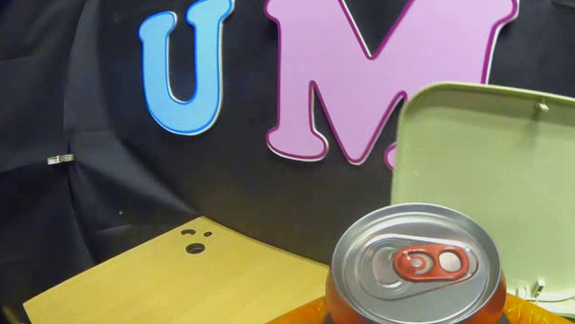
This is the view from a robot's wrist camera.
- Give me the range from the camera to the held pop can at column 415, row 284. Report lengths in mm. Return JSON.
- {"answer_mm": 76}
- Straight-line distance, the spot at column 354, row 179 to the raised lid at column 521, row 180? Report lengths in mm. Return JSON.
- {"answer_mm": 303}
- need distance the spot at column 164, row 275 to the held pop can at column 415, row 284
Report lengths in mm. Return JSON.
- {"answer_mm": 747}
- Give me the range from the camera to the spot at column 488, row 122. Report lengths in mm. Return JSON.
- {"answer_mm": 159}
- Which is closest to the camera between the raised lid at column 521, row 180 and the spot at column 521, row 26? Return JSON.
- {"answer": "raised lid at column 521, row 180"}
